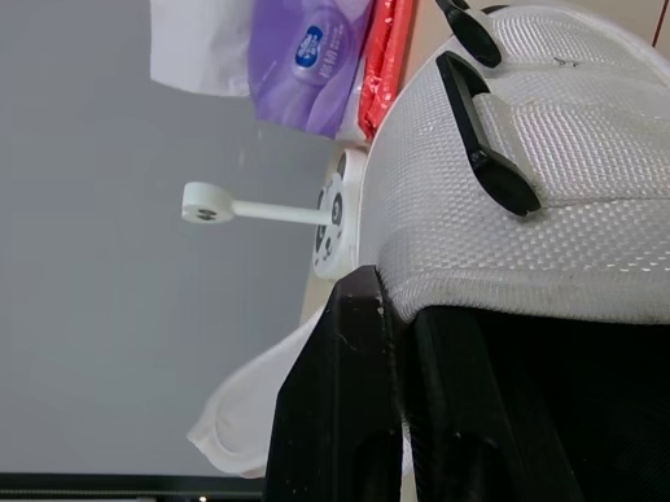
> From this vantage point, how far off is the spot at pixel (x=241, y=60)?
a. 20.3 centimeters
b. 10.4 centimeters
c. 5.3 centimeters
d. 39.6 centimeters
d. 39.6 centimeters
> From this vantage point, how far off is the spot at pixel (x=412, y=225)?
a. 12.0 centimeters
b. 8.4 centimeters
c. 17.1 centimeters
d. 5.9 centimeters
b. 8.4 centimeters
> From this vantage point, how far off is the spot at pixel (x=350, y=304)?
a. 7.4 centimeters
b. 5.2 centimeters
a. 7.4 centimeters
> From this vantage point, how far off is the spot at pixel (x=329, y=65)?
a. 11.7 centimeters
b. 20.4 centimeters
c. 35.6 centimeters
c. 35.6 centimeters
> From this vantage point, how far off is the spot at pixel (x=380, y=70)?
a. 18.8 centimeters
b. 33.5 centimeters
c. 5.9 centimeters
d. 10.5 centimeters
b. 33.5 centimeters
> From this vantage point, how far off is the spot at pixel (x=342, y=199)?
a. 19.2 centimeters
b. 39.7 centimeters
b. 39.7 centimeters
